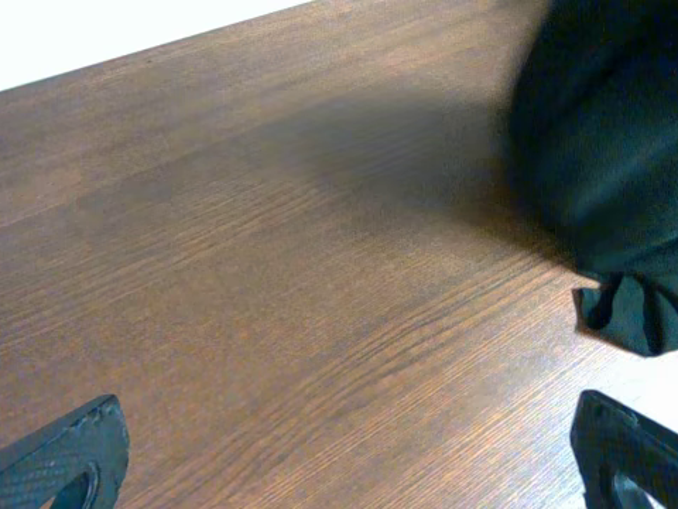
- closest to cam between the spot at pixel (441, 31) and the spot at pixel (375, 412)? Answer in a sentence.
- Depth-wise, of the spot at pixel (441, 31) and the spot at pixel (375, 412), the nearer is the spot at pixel (375, 412).
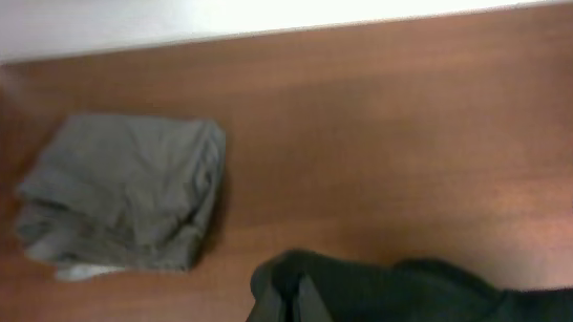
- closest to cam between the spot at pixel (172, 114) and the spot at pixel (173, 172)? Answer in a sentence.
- Depth-wise, of the spot at pixel (172, 114) and the spot at pixel (173, 172), the nearer is the spot at pixel (173, 172).
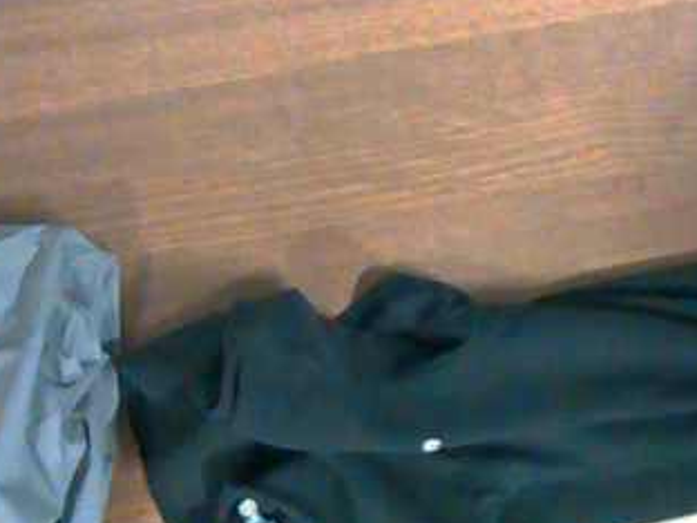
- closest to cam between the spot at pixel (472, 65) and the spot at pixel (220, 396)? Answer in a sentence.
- Depth-wise, of the spot at pixel (472, 65) and the spot at pixel (220, 396), the nearer is the spot at pixel (220, 396).
